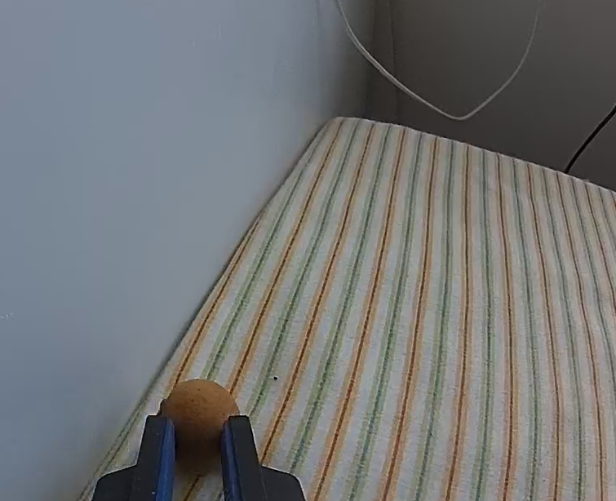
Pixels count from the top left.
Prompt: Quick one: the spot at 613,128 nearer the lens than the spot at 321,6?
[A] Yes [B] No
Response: B

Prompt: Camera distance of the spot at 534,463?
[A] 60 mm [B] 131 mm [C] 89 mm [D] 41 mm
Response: B

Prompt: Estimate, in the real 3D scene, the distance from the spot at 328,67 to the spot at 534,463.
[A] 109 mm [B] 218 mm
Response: B

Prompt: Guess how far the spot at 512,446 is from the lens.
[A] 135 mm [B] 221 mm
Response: A

